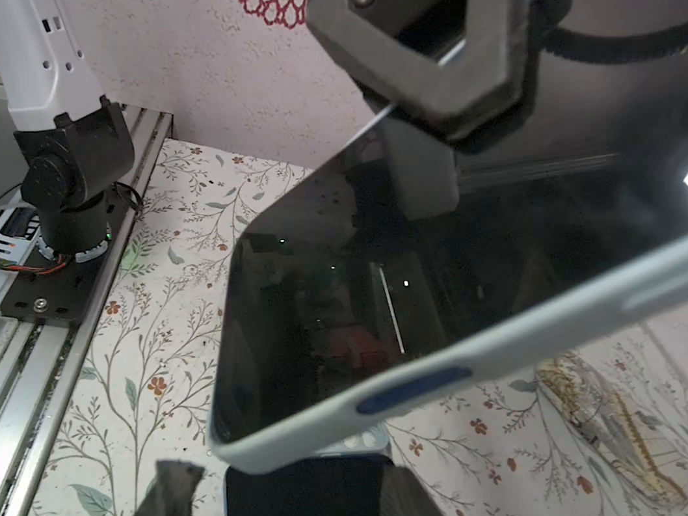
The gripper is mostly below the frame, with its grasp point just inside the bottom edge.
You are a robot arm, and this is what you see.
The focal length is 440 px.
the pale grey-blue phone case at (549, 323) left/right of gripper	Right
